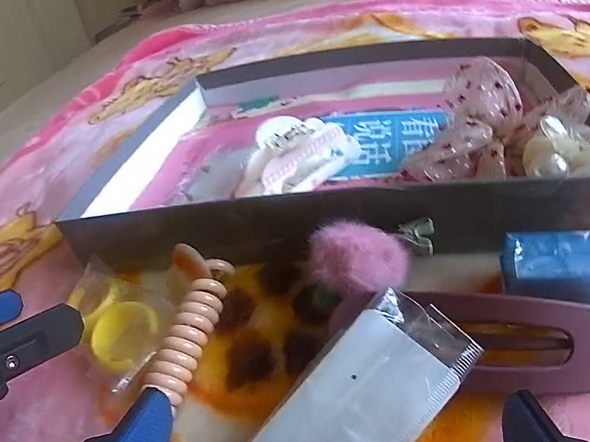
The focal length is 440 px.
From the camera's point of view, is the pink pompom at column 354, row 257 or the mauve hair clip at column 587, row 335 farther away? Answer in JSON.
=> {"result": "pink pompom"}
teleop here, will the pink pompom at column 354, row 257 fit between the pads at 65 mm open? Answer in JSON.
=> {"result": true}
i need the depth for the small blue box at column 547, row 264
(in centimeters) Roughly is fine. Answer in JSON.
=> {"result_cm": 15}
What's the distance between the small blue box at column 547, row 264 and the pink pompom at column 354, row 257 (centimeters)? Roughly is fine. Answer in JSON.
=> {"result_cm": 7}
